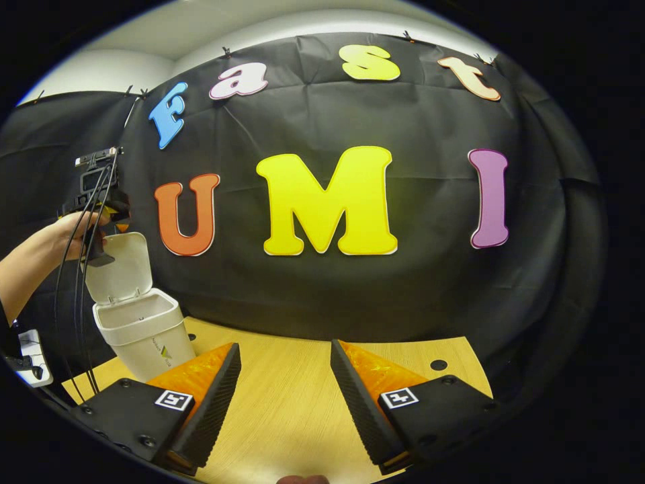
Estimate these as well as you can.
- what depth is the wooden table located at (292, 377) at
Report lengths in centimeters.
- ~47.7 centimeters
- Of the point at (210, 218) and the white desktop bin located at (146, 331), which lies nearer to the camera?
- the white desktop bin located at (146, 331)
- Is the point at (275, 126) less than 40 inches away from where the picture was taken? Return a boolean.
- true
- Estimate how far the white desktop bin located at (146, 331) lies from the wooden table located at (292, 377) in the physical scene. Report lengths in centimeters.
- ~40.3 centimeters
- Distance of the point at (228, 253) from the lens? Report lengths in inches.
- ~24.4 inches
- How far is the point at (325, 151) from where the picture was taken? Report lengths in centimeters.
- ~52.6 centimeters
